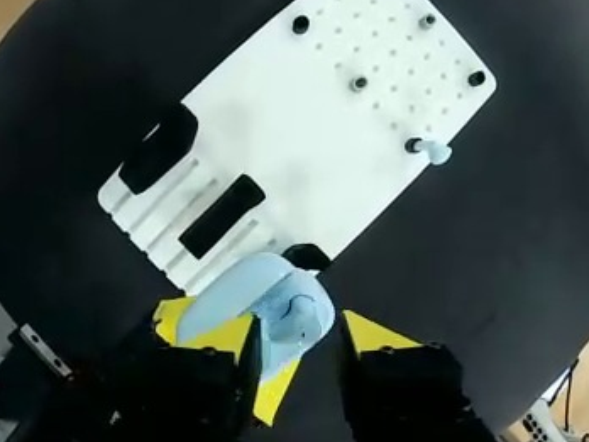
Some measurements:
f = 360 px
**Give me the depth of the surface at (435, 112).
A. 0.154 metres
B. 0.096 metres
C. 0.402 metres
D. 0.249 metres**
D. 0.249 metres

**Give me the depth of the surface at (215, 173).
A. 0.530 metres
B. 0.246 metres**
B. 0.246 metres

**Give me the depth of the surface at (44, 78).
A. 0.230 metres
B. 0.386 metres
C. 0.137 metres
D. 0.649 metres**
A. 0.230 metres

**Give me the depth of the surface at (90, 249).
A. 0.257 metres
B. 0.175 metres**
A. 0.257 metres

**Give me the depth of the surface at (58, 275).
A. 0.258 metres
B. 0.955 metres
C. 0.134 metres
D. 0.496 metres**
A. 0.258 metres

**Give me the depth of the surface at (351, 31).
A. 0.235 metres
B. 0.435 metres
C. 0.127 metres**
A. 0.235 metres

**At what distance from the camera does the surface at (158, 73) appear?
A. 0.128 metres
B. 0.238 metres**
B. 0.238 metres

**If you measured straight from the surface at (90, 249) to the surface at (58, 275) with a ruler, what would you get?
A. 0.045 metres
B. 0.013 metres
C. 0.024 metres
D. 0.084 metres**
A. 0.045 metres

